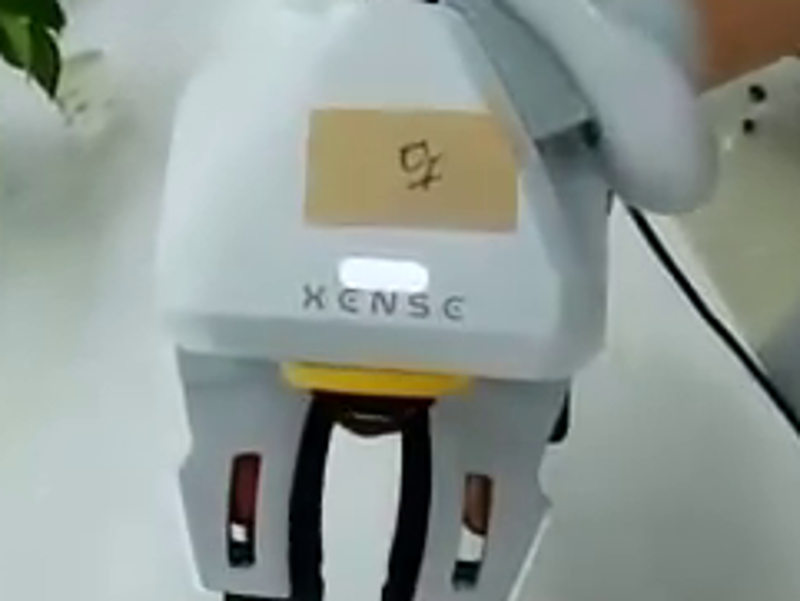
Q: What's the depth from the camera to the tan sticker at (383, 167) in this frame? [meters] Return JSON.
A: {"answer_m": 0.083}
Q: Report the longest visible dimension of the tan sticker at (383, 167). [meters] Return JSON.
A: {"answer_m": 0.026}
